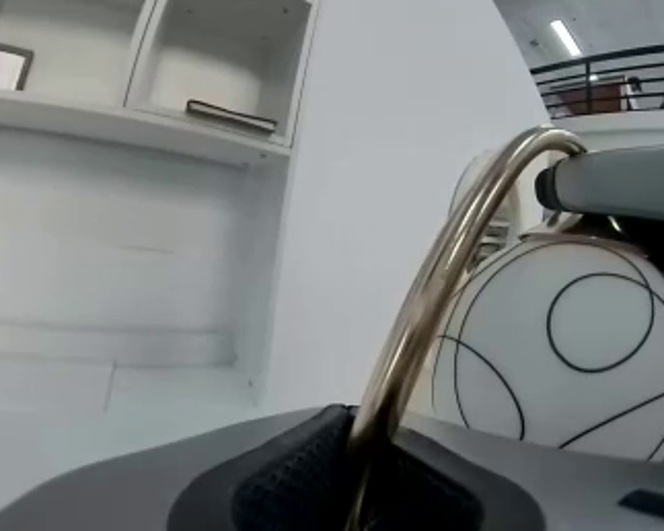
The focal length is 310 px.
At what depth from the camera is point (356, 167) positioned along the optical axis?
904 mm

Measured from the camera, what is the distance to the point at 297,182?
2.677 feet

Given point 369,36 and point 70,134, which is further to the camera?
point 369,36

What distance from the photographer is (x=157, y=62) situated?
1.810 feet

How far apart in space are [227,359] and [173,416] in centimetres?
25.4

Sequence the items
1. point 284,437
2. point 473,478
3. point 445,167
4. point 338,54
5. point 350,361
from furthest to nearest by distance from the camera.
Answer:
1. point 445,167
2. point 350,361
3. point 338,54
4. point 284,437
5. point 473,478

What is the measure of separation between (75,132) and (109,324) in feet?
1.398

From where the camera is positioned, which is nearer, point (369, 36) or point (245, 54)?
point (245, 54)

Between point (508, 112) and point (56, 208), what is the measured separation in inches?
70.23

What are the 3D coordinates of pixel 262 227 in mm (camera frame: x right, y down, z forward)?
(-148, -80, 643)

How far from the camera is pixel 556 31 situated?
13.440 ft

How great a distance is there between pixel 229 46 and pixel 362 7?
19.66 inches

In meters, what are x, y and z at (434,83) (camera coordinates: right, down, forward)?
(0.384, -0.685, 1.026)

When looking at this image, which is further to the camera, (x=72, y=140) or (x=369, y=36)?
(x=369, y=36)

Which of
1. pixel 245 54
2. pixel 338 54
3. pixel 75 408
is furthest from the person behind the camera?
pixel 338 54

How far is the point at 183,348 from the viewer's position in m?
0.722

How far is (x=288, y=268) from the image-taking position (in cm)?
83.8

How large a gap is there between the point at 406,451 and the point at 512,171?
93 millimetres

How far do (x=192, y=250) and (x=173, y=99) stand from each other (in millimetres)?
353

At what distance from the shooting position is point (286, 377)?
878mm

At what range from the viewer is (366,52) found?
861mm

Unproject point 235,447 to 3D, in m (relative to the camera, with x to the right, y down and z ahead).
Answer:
(-0.026, 0.050, 0.076)

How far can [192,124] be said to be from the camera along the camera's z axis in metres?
0.448
